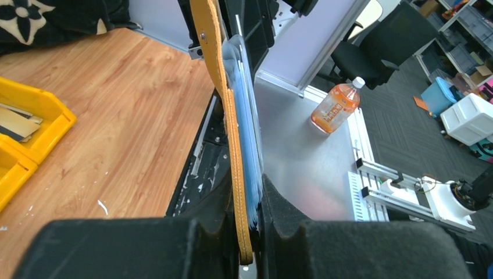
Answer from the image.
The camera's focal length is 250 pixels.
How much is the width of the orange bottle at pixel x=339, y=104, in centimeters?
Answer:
9.5 centimeters.
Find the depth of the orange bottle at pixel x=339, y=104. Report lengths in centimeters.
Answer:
75.9 centimeters.
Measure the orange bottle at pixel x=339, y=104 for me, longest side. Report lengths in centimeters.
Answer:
20.2 centimeters.
